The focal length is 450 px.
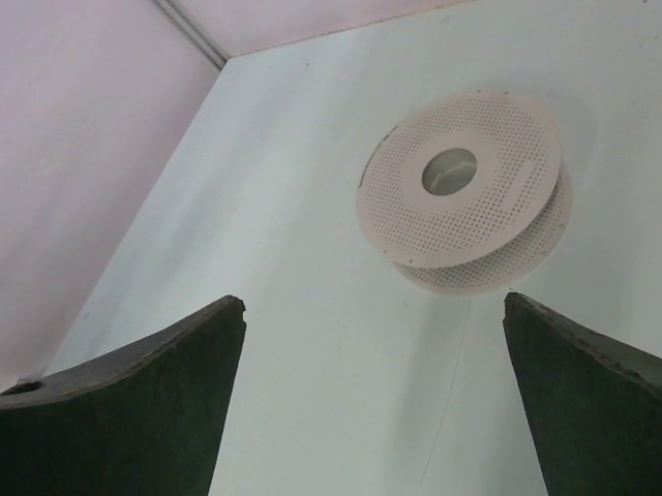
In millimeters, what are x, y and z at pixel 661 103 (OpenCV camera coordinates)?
(306, -134, 380)

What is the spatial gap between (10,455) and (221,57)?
106.3cm

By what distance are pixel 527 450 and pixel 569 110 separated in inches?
13.04

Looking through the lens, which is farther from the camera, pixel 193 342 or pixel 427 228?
pixel 427 228

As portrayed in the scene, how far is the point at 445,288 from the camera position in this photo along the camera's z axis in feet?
1.384

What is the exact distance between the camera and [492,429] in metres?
0.341

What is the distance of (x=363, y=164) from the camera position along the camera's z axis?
57.3 cm

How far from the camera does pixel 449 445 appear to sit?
0.355 metres

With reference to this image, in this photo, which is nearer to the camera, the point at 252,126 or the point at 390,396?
the point at 390,396

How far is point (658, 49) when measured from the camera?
40.8 cm

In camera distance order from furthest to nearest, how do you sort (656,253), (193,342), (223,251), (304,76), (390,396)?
(304,76) > (223,251) > (390,396) > (656,253) > (193,342)

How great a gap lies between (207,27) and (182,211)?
0.428 metres

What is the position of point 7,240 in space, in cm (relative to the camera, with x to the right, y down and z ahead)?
(-51.8, -1.2, 76.7)

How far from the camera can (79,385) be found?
7.6 cm

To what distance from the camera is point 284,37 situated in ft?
2.844

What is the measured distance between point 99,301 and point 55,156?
260 millimetres

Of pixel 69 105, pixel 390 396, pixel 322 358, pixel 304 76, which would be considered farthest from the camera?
pixel 69 105

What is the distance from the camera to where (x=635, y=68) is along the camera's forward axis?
412 millimetres

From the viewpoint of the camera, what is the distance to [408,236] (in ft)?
1.295

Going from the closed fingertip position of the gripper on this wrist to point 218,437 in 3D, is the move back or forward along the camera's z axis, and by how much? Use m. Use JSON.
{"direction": "back", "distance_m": 0.020}

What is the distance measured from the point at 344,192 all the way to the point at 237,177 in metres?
0.231

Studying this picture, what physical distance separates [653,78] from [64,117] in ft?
2.854

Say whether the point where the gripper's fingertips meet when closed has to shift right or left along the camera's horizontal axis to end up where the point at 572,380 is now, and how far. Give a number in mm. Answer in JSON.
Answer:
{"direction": "right", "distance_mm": 39}

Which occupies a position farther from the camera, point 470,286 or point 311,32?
point 311,32

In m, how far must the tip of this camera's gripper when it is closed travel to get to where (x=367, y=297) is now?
0.326

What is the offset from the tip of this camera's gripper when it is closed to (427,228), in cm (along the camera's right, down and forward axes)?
(7.1, -3.5, 23.7)

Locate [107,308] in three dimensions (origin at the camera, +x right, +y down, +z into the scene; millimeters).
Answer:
(-362, 99, 760)
